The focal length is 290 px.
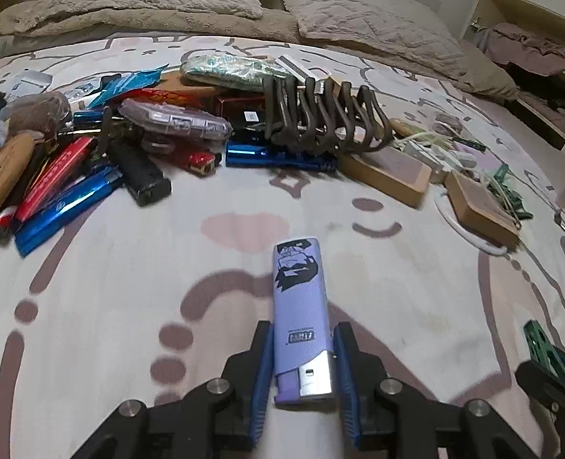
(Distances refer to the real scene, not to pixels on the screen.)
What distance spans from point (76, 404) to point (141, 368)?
31 millimetres

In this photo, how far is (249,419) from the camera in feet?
0.21

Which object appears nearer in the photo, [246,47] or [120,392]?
[120,392]

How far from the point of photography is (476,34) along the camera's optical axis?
3.316ft

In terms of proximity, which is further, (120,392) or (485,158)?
(485,158)

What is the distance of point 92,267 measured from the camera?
11.7 cm

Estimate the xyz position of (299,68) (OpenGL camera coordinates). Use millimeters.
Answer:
(18, 192, -310)

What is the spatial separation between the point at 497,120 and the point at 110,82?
93.8 cm

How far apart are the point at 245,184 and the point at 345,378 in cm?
13.2

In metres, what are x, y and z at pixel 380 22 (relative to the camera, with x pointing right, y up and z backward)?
(0.280, 0.642, -0.693)

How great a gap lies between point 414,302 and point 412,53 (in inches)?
36.28

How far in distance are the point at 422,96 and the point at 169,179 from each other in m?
0.58

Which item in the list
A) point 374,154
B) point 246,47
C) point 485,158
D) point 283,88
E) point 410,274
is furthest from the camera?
point 246,47

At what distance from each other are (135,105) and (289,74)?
5.88 inches

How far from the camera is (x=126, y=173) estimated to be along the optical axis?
0.529 feet

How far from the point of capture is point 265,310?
11.9 cm

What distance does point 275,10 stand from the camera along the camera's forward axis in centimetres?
66.5

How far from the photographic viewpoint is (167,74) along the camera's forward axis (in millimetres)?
249

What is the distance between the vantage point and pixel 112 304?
10.6cm

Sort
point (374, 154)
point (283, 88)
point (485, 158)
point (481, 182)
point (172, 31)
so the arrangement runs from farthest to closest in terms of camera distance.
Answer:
point (172, 31) → point (485, 158) → point (481, 182) → point (374, 154) → point (283, 88)

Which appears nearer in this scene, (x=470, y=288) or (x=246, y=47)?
(x=470, y=288)

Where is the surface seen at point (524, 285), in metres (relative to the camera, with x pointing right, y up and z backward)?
(0.189, -0.039, -0.168)

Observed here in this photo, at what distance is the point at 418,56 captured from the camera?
2.465ft
